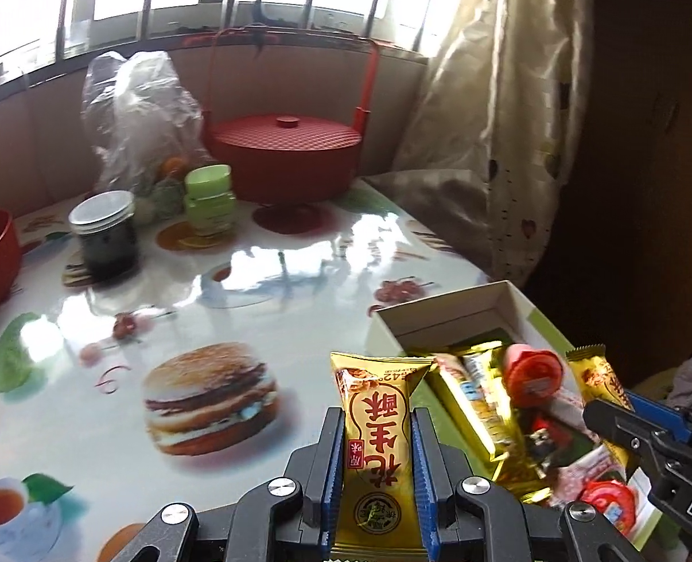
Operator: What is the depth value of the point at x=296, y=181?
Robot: 42.1 centimeters.
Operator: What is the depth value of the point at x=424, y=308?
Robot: 26.5 centimeters.
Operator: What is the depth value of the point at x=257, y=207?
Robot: 42.1 centimeters.
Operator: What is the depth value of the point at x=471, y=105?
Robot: 66.7 centimeters.
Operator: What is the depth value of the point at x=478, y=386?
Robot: 22.2 centimeters.
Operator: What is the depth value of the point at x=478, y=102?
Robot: 65.4 centimeters.
